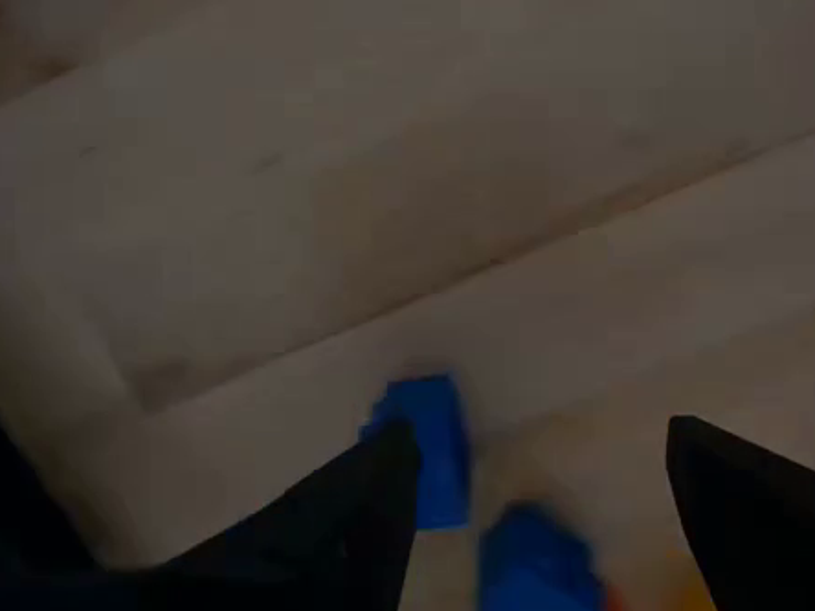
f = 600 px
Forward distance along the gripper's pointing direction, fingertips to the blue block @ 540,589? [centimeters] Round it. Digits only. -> 3
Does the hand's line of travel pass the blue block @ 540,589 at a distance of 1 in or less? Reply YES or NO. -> NO
